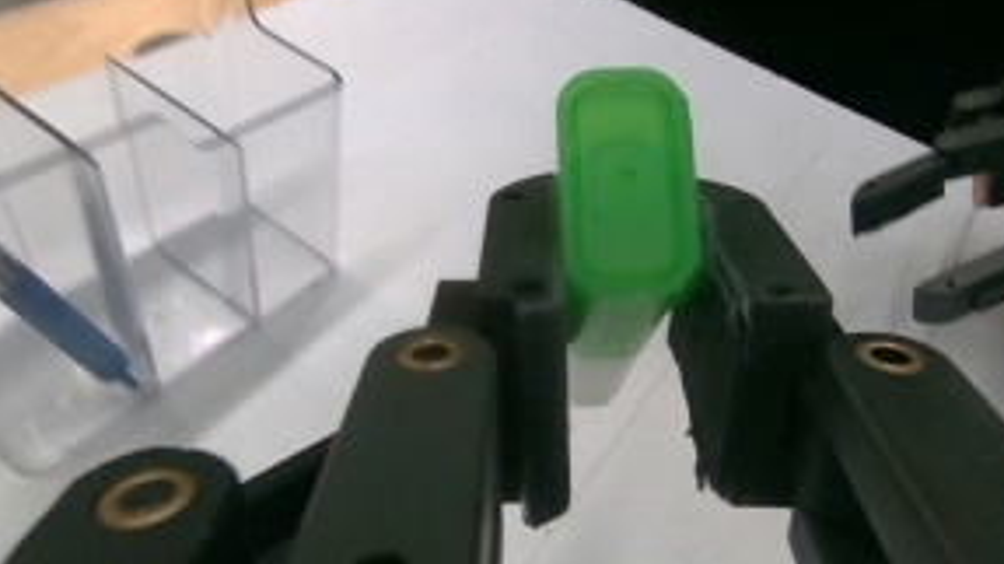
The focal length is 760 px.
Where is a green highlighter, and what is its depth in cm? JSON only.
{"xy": [624, 155], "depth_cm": 9.3}
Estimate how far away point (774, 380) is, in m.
0.086
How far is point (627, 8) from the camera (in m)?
0.524
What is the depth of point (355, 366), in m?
0.274
